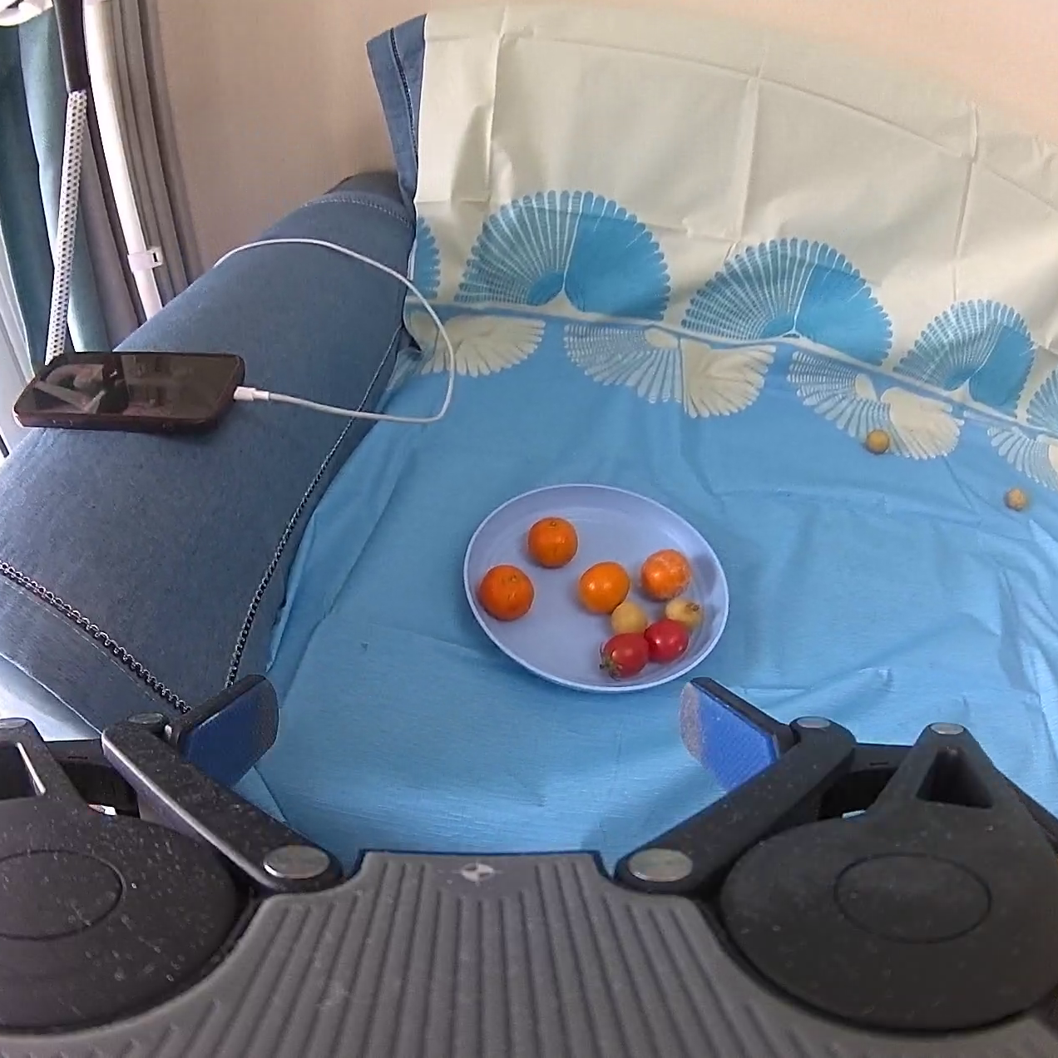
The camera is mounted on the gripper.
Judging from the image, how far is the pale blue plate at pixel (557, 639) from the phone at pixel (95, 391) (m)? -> Looks like 0.356 m.
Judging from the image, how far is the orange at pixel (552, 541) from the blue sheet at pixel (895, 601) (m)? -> Looks like 0.307 m.
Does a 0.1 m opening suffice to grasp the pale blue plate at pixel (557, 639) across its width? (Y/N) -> N.
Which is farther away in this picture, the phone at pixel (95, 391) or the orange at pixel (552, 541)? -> My answer is the orange.
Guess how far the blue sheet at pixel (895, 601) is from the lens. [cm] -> 44.4 cm.
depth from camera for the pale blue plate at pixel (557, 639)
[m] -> 0.421 m from the camera.
